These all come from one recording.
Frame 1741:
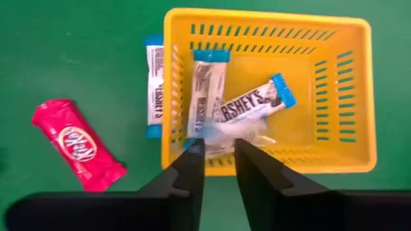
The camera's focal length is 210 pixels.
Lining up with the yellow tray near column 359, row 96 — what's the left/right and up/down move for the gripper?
right: 108 mm, up: 13 mm
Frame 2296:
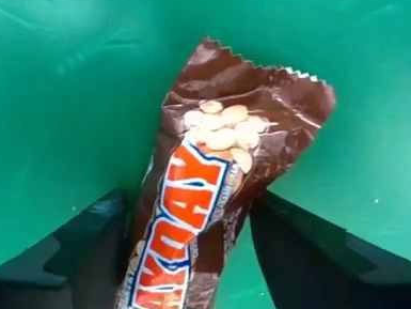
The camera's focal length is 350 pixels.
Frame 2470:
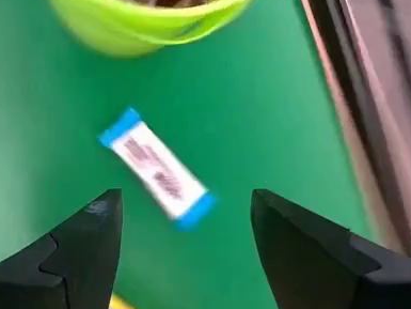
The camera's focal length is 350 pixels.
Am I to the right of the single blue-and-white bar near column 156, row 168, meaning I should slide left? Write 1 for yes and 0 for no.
1
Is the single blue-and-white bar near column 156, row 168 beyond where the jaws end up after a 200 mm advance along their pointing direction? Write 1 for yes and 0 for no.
0
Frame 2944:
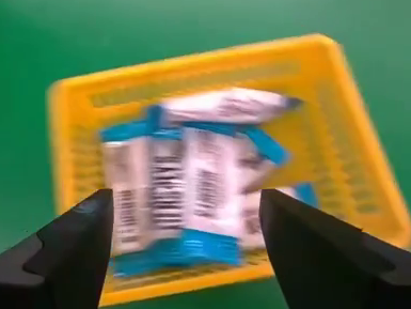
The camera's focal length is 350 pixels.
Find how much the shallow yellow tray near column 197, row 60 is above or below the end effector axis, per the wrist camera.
up: 35 mm
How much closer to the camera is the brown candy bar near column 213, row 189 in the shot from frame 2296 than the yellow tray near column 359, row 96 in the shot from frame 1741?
79 mm
